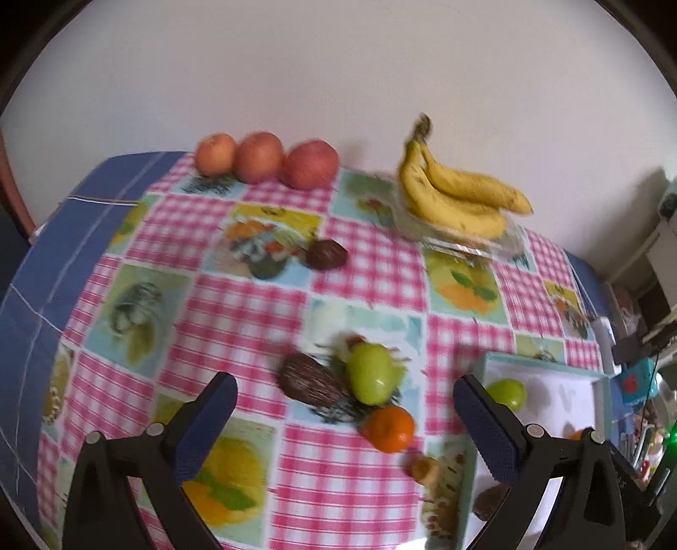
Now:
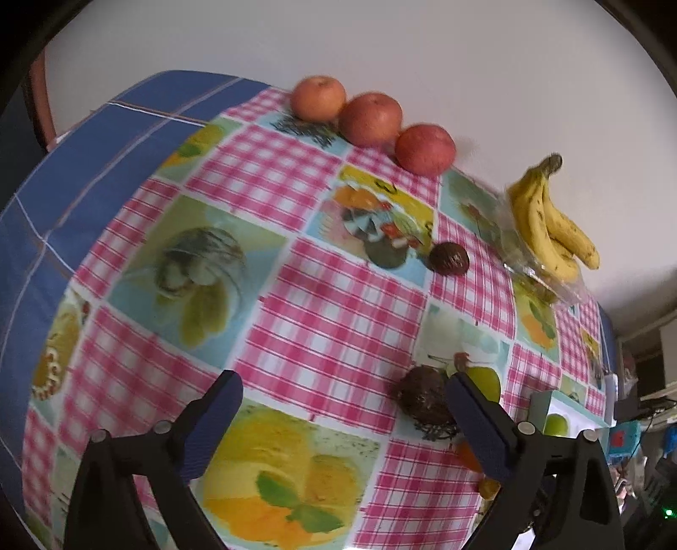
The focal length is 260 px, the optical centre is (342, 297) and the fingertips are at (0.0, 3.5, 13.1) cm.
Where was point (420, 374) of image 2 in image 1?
[296, 362]
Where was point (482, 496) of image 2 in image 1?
[415, 481]
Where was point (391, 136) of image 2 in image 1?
[275, 165]
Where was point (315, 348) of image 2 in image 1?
[213, 354]
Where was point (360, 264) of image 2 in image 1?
[245, 282]
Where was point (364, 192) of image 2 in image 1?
[250, 222]
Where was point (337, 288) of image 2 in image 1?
[227, 305]
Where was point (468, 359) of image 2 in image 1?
[364, 341]
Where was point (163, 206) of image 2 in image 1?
[112, 275]
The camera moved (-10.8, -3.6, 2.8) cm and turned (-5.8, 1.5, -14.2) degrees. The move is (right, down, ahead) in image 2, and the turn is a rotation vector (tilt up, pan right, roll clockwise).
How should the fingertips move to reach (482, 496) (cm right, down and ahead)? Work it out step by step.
Same point in image 1: (415, 481)
Lens distortion: too large to triangulate
Depth ~ 15.8 cm
Right of the camera ~ 12.6 cm
Down from the camera ~ 18.0 cm
Offset = (right, down, depth) - fingertips = (12.6, 18.0, 15.8) - (0.0, 3.5, 13.1) = (12.6, 14.5, 2.7) cm
Is that point where the fingertips would close? no
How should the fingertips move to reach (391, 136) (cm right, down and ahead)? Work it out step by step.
Same point in image 1: (275, 165)
Lens distortion: too large to triangulate
Depth ~ 26.2 cm
Right of the camera ~ 5.7 cm
Down from the camera ~ -19.0 cm
Offset = (right, down, depth) - fingertips = (5.7, -19.0, 26.2) - (0.0, 3.5, 13.1) = (5.7, -22.5, 13.1) cm
Is that point where the fingertips would close? no
